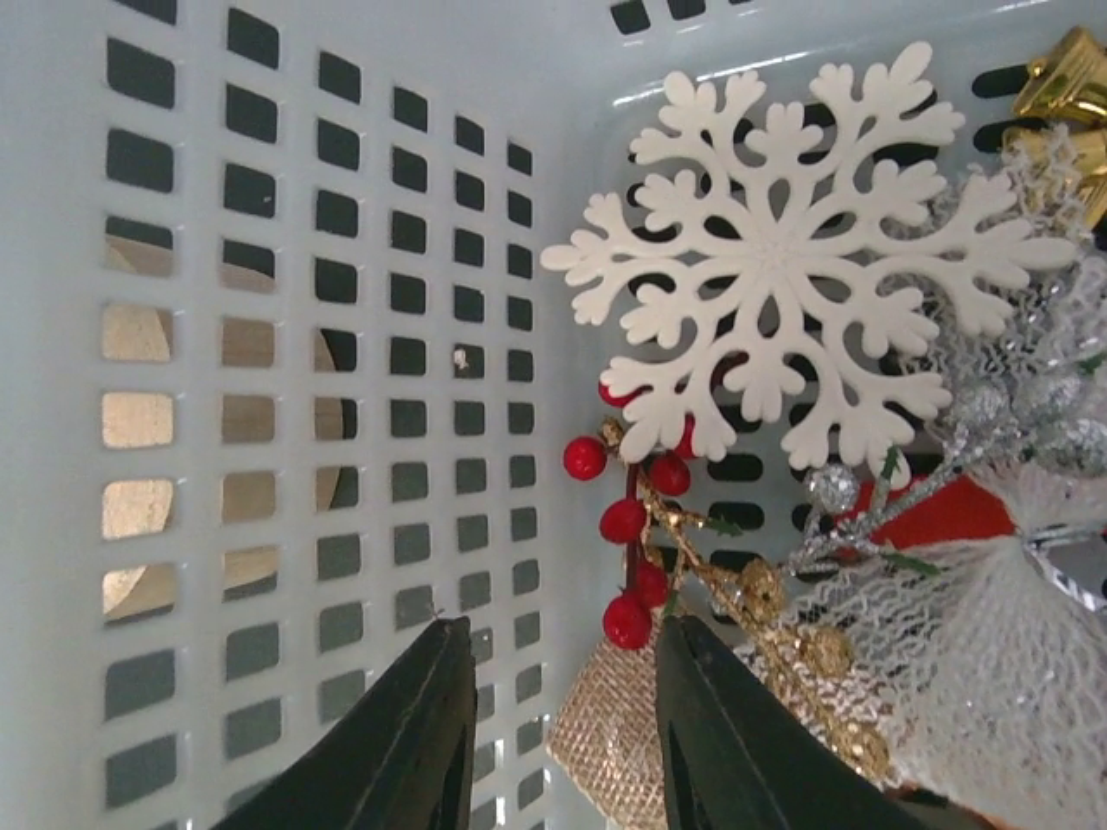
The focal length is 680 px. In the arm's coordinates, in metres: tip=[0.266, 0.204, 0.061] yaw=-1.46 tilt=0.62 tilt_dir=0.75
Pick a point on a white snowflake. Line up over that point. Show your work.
White snowflake: pixel (787, 279)
Where the gripper would land: (611, 618)
Offset right in the image ≈ 0.028 m
Offset up in the image ≈ 0.058 m
Image right, in the arm's axes = (cos(yaw), sin(yaw)) = (cos(-1.46), sin(-1.46)) = (0.111, -0.994)
Image up, in the arm's axes = (-sin(yaw), cos(yaw)) = (0.994, 0.111)
Move = offset right · image right + offset up · image up = 0.028 · (0.111, -0.994) + 0.058 · (0.994, 0.111) = (0.061, -0.021) m
Target = tip + move = (0.266, 0.204) + (0.061, -0.021) = (0.327, 0.183) m
Distance to move = √(0.061² + (-0.021)²) = 0.065 m
Lined up before moving (within 0.02 m)? 0.065 ≥ 0.02, so no
